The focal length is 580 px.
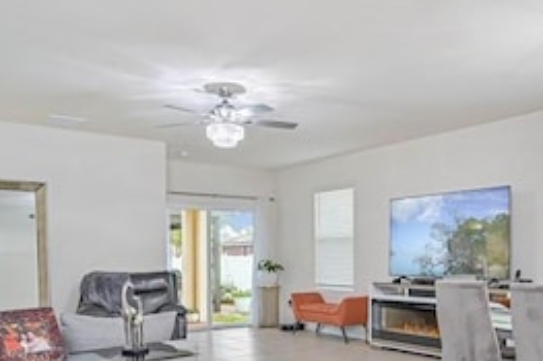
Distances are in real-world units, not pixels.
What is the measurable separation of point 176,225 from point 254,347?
294cm

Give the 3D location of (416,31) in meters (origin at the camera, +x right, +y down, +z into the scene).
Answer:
(0.96, -0.94, 3.91)

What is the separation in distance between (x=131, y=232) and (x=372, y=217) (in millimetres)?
3212

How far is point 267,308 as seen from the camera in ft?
30.7

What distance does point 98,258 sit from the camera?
7126 millimetres

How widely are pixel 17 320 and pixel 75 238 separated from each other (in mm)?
4734

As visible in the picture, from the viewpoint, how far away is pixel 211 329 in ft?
29.7

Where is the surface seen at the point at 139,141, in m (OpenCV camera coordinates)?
(-1.64, -0.43, 7.58)

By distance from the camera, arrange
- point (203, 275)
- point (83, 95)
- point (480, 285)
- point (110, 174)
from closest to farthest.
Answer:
point (480, 285) < point (83, 95) < point (110, 174) < point (203, 275)

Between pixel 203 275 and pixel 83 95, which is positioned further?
pixel 203 275

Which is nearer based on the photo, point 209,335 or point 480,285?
point 480,285

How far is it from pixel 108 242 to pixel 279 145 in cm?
250

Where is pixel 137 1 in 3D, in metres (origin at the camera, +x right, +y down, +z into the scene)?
(-0.76, -1.00, 3.58)

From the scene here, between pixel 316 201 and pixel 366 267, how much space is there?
1515mm

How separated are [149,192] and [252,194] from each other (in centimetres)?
244

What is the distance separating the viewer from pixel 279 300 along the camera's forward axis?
943cm

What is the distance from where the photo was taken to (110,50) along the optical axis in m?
4.39

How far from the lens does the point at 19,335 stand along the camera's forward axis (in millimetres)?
2395

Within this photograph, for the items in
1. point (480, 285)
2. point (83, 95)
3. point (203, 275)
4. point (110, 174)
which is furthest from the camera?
point (203, 275)

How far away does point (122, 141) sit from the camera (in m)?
7.48

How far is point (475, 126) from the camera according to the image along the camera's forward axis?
6540mm

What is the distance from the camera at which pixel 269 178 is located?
993cm
